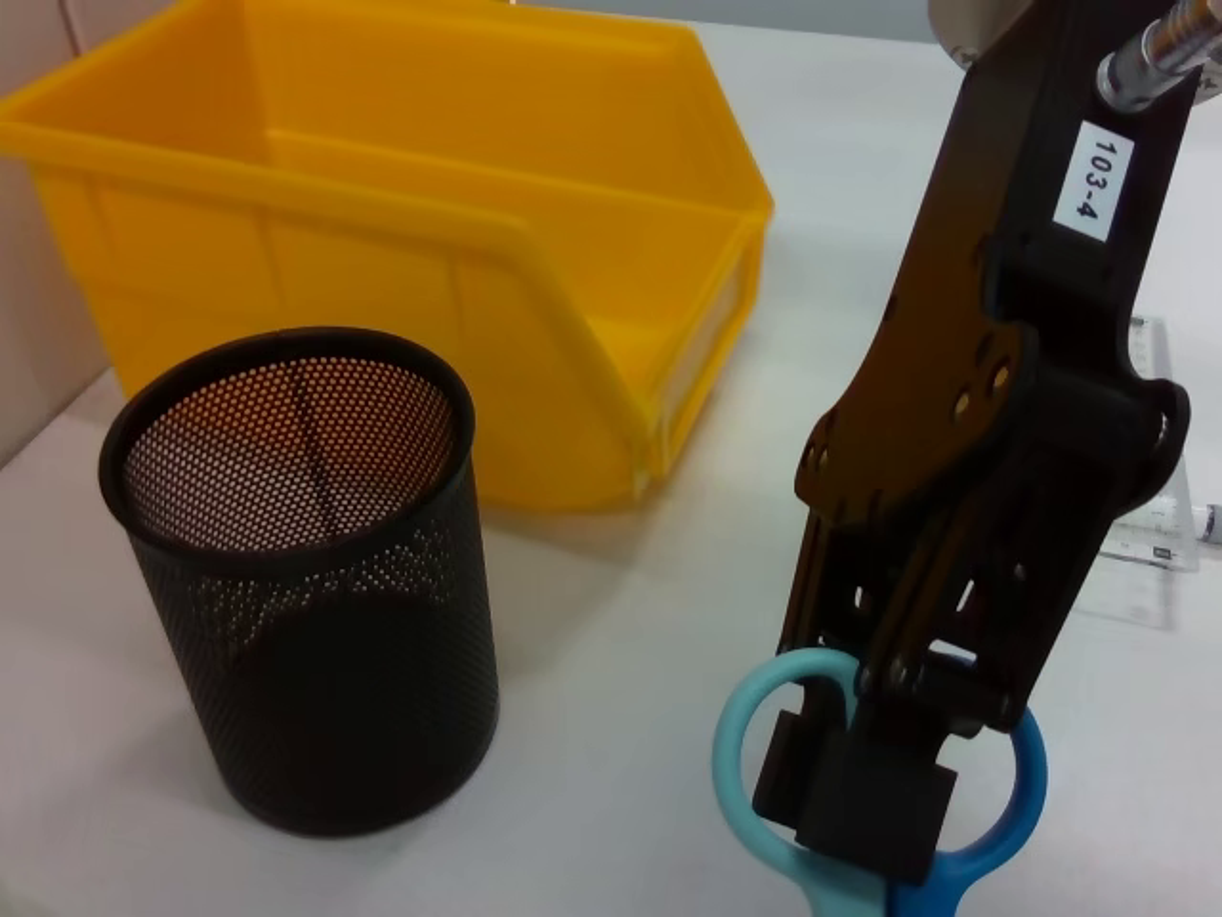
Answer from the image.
1. Can the hand, opened 30 mm, get around the pen holder at pixel <306, 612>?
no
2. Quick check: how far is the pen holder at pixel <306, 612> from the yellow bin at pixel <421, 211>? I need it in millimetres.
118 mm
3. How long is the pen holder at pixel <306, 612> physically? I need it in millimetres.
130 mm
